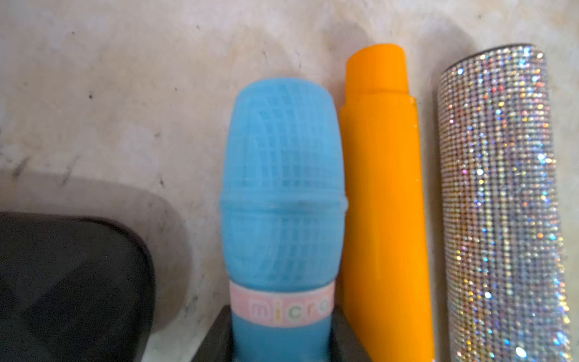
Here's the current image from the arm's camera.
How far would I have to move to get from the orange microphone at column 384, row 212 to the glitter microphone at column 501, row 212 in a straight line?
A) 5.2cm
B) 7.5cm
A
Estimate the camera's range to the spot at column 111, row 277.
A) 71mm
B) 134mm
A
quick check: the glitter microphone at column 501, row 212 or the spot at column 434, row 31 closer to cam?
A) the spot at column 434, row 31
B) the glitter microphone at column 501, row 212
B
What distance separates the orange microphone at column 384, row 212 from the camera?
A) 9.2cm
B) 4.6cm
A
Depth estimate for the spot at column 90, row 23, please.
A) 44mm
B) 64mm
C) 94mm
C
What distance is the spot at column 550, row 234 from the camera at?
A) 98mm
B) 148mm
A
